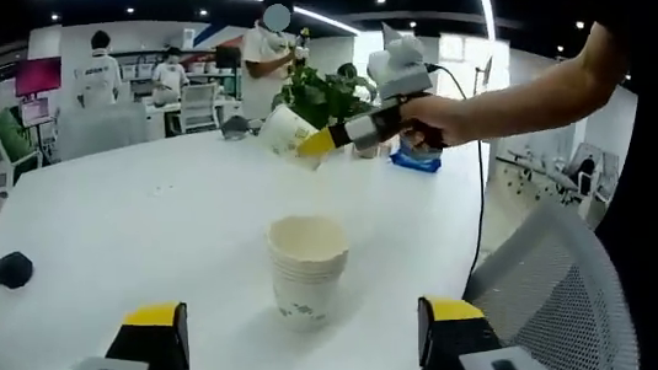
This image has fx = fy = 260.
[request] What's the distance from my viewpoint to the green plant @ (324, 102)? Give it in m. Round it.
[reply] 0.79
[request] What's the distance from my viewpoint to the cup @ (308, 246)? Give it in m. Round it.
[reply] 0.25
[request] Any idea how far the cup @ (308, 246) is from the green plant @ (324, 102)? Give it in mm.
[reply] 624
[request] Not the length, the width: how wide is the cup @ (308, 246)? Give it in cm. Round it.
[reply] 6
